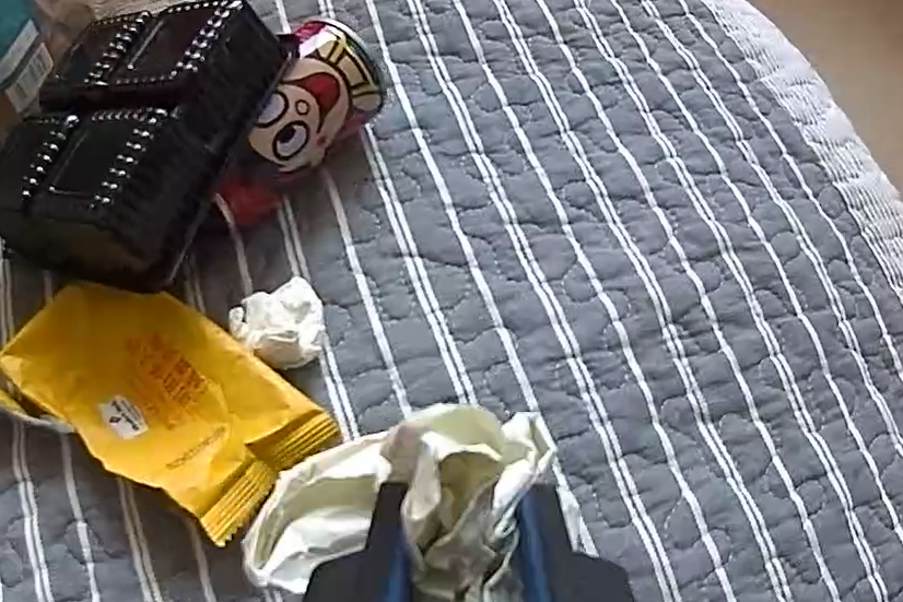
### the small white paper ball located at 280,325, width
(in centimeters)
3.1 centimeters

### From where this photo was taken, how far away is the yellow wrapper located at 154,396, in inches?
8.6 inches

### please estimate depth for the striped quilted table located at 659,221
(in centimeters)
27.7 centimeters

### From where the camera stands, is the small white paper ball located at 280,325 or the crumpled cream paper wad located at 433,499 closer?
The crumpled cream paper wad

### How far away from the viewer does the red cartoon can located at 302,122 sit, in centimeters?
23.7 centimeters

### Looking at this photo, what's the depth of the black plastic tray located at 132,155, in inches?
7.4 inches

